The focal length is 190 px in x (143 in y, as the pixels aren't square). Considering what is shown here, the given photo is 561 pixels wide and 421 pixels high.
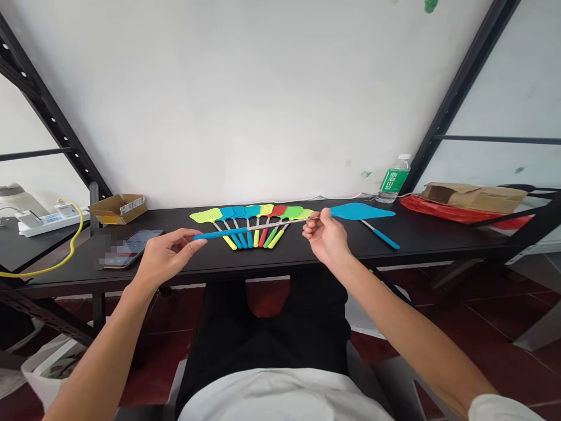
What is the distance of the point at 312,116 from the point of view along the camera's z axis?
618mm

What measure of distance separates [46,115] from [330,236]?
0.813 m

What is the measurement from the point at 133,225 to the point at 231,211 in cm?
32.0

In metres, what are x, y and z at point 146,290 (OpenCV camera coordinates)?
(-0.192, 0.152, 0.246)

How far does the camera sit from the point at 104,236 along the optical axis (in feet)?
1.575

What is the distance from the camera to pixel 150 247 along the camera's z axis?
0.854 ft

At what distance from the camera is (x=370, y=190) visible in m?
0.809

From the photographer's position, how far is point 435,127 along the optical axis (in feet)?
2.191

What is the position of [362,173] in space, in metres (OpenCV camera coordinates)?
(0.320, -0.194, 0.777)

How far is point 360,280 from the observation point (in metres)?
0.310

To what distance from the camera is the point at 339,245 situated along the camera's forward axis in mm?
325

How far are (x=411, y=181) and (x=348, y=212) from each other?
0.579 m

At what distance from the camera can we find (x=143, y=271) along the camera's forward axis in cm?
25.5

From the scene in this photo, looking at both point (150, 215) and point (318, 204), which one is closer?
point (150, 215)

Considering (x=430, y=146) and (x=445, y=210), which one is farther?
(x=430, y=146)

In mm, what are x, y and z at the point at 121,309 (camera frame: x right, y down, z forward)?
(-216, 178, 229)

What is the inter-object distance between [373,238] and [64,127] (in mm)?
938

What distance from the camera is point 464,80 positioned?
22.61 inches

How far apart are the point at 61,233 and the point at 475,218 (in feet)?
3.975

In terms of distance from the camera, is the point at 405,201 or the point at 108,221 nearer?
the point at 108,221

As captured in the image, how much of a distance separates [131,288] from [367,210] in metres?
0.435
